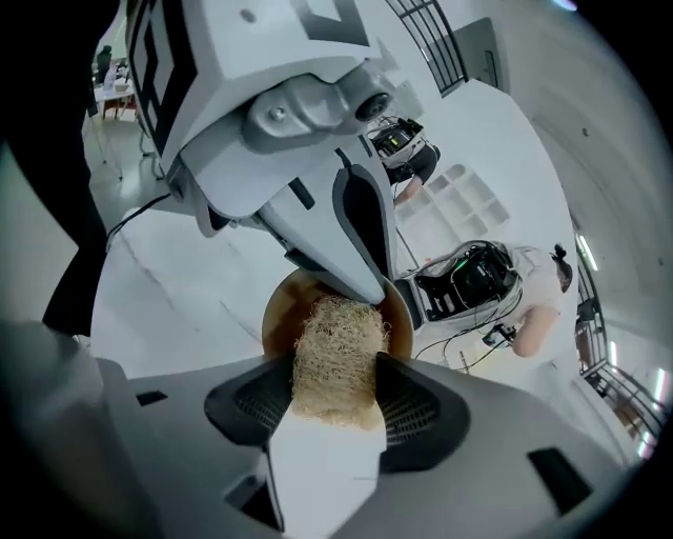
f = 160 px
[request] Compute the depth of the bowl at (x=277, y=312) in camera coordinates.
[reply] It's roughly 126 millimeters from the lens.
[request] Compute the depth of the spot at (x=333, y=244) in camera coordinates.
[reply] It's roughly 88 millimeters from the lens.
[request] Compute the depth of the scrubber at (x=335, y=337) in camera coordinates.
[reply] It's roughly 86 millimeters from the lens.
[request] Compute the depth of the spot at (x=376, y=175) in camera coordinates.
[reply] It's roughly 108 millimeters from the lens.
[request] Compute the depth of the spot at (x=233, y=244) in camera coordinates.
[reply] It's roughly 291 millimeters from the lens.
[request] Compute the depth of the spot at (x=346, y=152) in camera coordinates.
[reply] It's roughly 88 millimeters from the lens.
